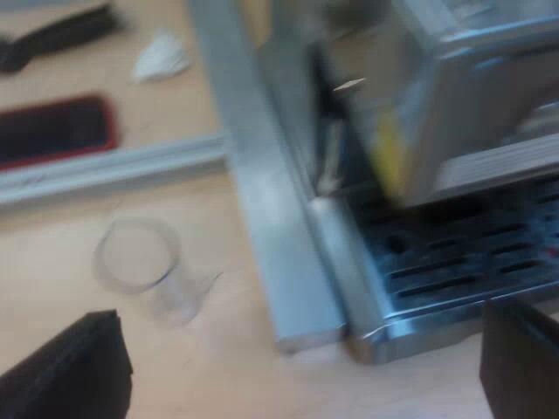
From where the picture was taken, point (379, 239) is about 40.9 centimeters away.
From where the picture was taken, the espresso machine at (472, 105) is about 18.5 centimeters away.
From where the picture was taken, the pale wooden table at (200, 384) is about 41.6 centimeters away.
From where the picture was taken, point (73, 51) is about 58.2 centimeters away.
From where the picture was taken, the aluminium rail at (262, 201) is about 43.3 centimeters away.
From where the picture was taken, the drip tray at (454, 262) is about 40.0 centimeters away.
